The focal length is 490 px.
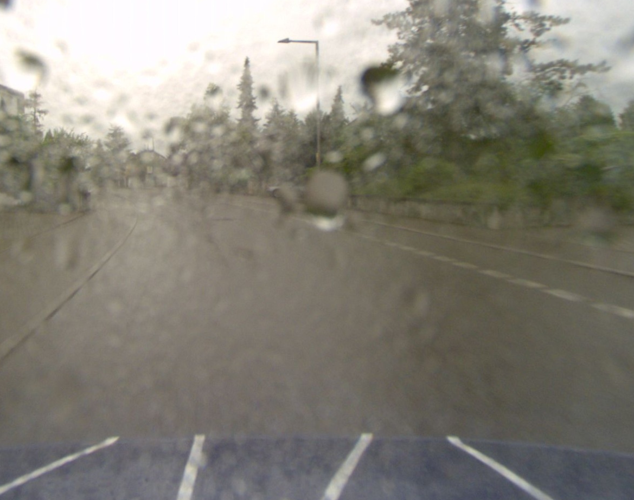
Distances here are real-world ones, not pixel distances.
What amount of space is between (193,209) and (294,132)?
618 inches

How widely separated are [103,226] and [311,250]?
30.8 feet

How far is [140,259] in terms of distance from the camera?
10.5 meters

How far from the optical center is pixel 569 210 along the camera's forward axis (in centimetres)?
1336

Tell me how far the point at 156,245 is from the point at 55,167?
16132mm

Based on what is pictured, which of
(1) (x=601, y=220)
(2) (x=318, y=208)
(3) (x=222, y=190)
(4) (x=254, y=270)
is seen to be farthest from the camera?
(3) (x=222, y=190)

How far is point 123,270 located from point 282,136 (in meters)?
32.5

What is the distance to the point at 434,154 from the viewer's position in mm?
23152

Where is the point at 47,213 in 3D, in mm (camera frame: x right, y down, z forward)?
(-12483, -1569, 20779)

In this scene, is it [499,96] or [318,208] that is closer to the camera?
[499,96]

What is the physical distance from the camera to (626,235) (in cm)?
1261

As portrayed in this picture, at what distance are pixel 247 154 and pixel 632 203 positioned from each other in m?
38.5

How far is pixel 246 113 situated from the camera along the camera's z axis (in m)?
56.3

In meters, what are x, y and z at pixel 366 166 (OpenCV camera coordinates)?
(1.96, -3.70, 22.49)

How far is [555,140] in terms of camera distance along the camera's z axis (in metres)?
22.0

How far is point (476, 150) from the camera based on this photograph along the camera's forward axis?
21550 millimetres

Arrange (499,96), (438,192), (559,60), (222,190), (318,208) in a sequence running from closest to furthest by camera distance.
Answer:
(438,192) < (559,60) < (499,96) < (318,208) < (222,190)

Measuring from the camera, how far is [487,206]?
1334cm

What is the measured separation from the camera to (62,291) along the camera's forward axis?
23.1 ft

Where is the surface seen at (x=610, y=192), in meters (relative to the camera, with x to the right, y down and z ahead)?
(7.18, -1.58, 14.58)

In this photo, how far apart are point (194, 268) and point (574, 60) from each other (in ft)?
52.4

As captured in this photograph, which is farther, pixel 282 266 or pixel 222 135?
pixel 222 135

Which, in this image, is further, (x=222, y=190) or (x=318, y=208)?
(x=222, y=190)
